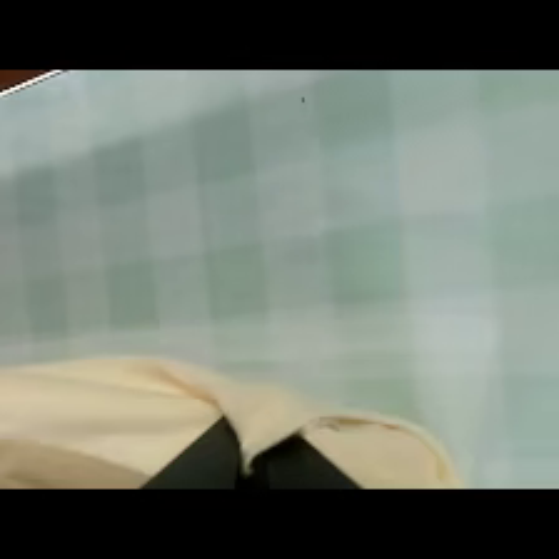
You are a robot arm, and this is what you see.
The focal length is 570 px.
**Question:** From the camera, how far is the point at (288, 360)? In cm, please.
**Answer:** 32.8

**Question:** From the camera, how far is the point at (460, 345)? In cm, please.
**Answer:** 28.1

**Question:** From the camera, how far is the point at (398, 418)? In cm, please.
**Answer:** 30.0

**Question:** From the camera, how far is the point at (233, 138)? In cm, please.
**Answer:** 34.4

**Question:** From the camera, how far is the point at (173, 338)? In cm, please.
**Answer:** 36.6

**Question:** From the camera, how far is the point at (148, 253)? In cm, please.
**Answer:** 37.5

